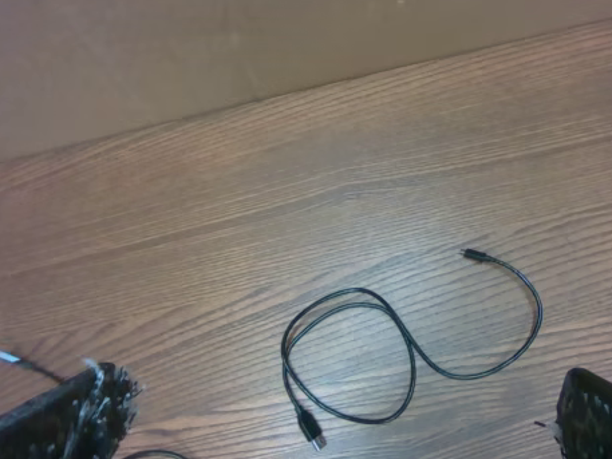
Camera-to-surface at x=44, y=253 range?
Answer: about 57.9 cm
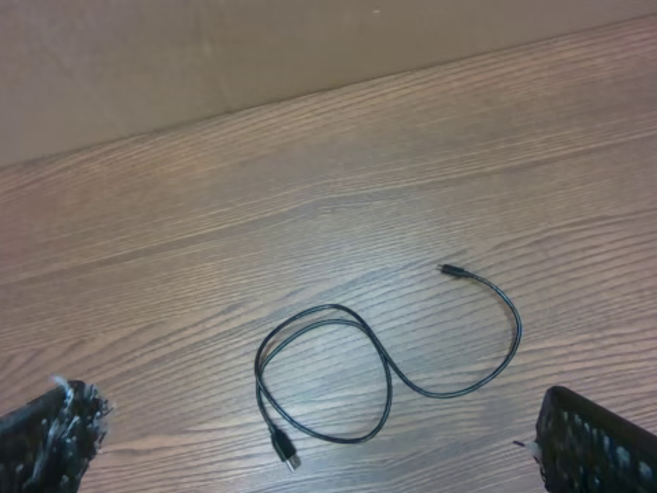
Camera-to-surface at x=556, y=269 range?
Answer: about 49.3 cm
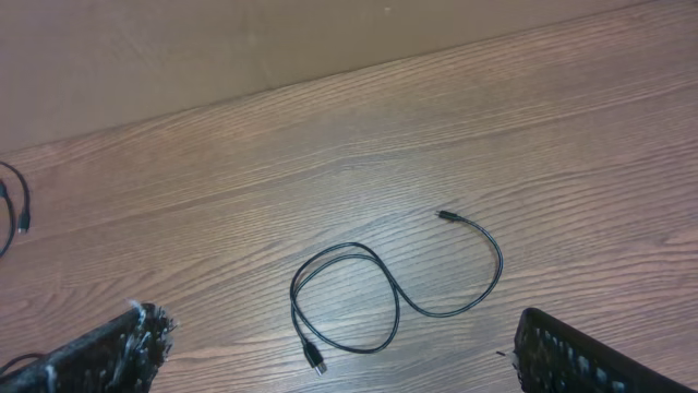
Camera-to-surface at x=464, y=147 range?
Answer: about 53.1 cm
